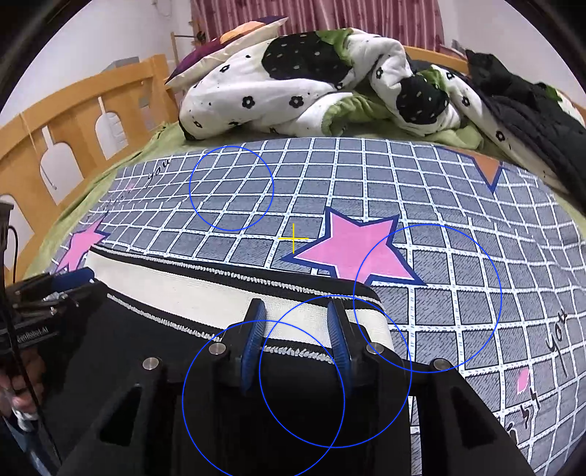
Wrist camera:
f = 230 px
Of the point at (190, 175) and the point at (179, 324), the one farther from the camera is the point at (190, 175).
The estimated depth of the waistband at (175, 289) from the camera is 145 mm.
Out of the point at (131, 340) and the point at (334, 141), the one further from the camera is the point at (334, 141).
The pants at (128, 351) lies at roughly 111 mm from the camera.
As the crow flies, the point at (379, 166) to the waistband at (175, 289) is 292 mm.
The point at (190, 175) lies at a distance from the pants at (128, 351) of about 331 mm.
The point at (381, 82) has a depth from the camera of 309 mm.
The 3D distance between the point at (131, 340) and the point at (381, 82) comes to 495 mm.
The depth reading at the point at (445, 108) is 343 mm.
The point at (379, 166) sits 293 mm from the camera.
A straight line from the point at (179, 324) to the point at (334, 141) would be 343 mm long.
